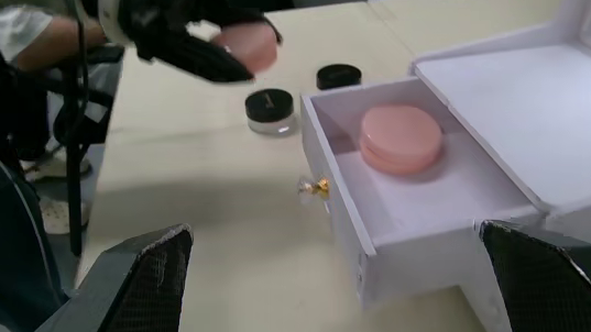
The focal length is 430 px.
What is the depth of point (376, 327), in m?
0.287
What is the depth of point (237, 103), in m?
0.501
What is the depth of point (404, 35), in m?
0.623
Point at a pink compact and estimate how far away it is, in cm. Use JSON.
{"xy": [401, 135], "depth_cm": 28.3}
